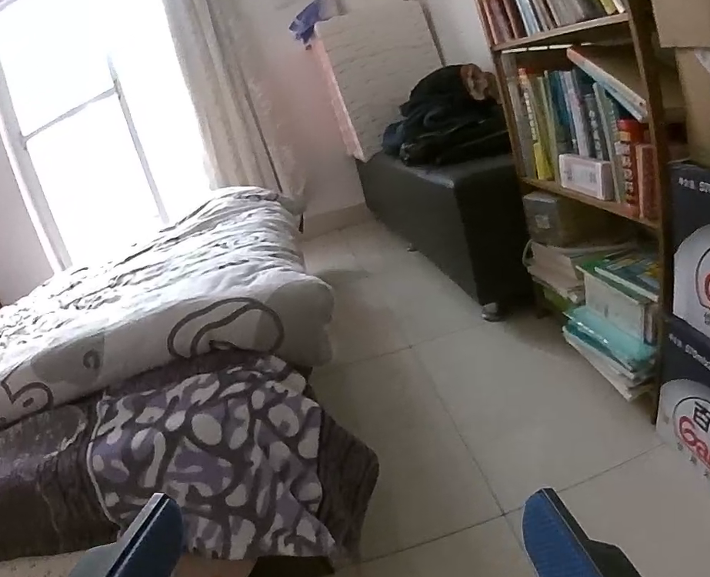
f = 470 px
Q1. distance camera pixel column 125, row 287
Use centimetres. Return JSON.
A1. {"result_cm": 103.3}

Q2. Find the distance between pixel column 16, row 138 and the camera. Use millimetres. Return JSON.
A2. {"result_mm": 2103}

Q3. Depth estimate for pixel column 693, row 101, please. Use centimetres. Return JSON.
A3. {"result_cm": 45.8}

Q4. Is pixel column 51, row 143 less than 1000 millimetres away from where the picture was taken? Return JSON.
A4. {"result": false}

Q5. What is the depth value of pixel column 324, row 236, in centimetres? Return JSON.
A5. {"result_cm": 243.2}

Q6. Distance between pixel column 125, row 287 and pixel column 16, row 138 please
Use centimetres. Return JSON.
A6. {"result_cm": 195.8}

